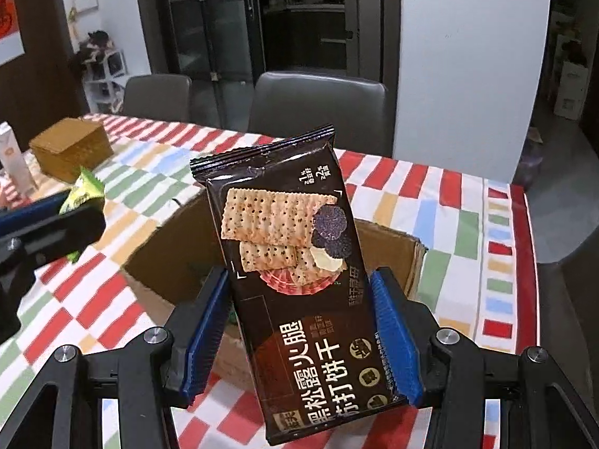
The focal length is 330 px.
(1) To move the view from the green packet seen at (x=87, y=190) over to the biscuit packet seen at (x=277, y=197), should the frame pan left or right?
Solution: right
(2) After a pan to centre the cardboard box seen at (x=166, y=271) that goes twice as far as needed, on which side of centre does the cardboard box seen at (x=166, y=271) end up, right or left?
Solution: right
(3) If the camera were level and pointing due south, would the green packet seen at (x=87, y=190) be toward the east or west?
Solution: east
